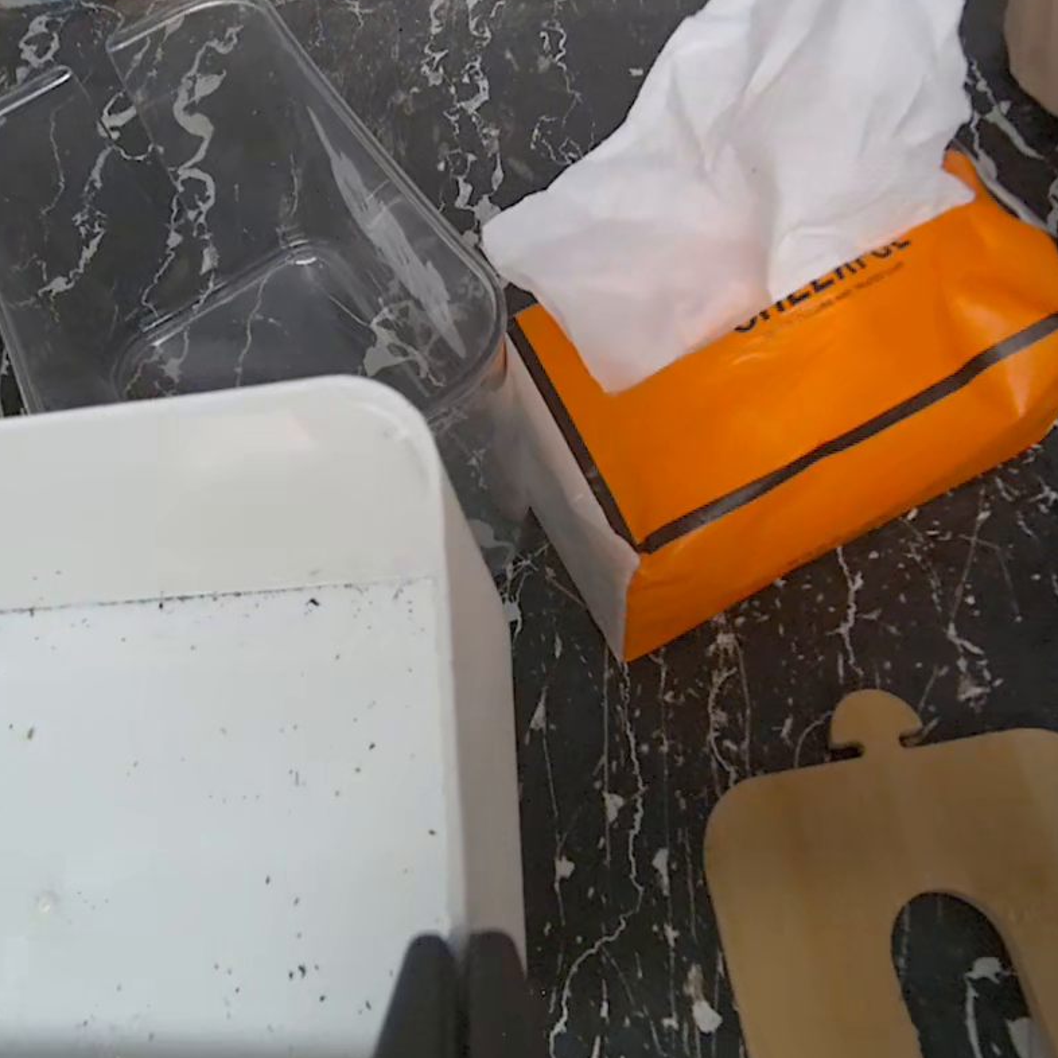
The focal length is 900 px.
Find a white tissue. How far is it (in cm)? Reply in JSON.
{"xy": [766, 167], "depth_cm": 24.5}
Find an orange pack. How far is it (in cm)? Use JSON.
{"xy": [910, 369], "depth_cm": 24.8}
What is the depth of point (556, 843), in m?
0.26
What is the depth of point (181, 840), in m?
0.19
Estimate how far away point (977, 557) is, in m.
0.28
